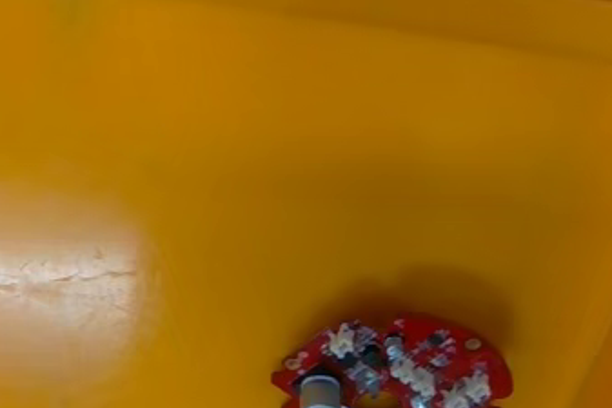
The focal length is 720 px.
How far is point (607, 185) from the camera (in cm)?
26.1
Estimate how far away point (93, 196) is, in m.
0.256
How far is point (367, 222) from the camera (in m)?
0.263
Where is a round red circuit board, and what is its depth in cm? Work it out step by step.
Position in the image: (414, 367)
Opposite edges: (289, 395), (509, 372)
Span in the image = sqrt((509 - 289)**2 + (395 - 372)**2) = 221 px
Actual span ~ 8.7 cm
Depth = focal length * actual span / span in the image = 720 * 8.7 / 221 = 28.3 cm
